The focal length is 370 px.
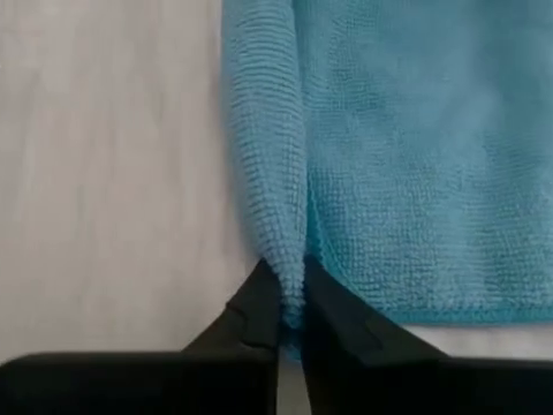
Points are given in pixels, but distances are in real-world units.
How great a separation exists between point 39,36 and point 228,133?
73 mm

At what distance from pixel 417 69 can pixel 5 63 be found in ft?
0.447

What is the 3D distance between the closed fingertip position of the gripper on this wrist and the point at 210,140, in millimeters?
47

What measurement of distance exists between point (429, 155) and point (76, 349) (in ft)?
0.381

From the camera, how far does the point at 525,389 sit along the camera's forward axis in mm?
37

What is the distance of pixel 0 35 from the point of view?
0.379 ft

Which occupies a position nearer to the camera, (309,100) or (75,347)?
(75,347)

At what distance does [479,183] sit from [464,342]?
49mm

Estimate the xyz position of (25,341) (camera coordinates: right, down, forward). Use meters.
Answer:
(-0.061, 0.033, 0.087)

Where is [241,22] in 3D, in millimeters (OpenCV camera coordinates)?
(-11, -58, 116)

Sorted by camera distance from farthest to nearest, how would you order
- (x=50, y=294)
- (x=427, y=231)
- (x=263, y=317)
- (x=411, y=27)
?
(x=411, y=27)
(x=427, y=231)
(x=50, y=294)
(x=263, y=317)

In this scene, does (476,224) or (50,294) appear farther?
(476,224)

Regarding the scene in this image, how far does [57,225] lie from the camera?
0.320ft

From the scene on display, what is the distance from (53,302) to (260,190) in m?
0.060

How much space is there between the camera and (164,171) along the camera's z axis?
0.352 ft

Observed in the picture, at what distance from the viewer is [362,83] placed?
0.128 m

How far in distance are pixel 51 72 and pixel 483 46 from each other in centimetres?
14.9

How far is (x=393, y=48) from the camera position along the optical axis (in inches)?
5.28

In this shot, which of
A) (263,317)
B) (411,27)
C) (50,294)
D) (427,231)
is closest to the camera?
(263,317)

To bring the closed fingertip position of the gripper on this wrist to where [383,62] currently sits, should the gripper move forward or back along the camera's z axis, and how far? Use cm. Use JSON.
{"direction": "forward", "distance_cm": 2.2}

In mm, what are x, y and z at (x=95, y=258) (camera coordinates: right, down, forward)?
(-48, 14, 96)

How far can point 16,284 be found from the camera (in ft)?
0.298

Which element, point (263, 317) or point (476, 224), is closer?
point (263, 317)

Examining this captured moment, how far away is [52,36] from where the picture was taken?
11.8 centimetres

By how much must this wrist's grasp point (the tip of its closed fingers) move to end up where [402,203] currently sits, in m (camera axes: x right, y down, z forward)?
(0.033, -0.020, 0.005)

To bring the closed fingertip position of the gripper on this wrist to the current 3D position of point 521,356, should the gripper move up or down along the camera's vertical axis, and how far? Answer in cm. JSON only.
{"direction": "down", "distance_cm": 2.1}

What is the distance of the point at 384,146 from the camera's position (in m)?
0.121
